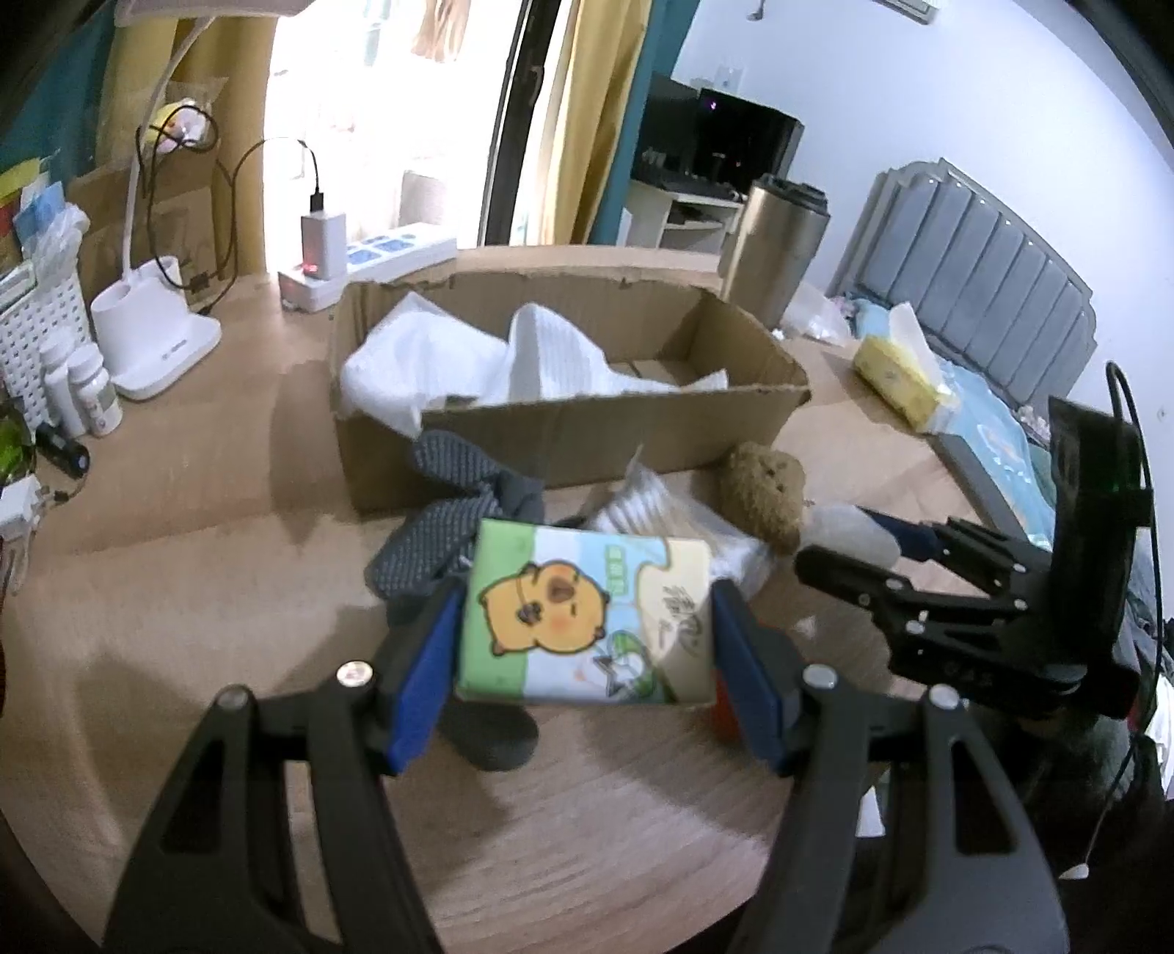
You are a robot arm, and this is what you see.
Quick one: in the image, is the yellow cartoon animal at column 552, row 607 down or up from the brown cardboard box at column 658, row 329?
down

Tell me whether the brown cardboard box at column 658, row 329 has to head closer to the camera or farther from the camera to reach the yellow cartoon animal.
closer

